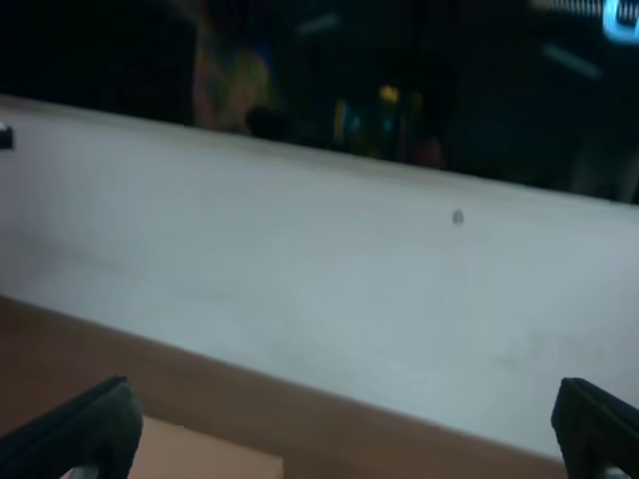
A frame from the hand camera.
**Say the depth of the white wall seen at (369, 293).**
685 mm

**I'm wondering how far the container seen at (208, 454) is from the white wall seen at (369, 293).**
351 mm

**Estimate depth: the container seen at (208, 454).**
409 mm

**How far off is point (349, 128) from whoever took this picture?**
666 mm

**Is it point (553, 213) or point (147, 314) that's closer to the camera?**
Point (553, 213)

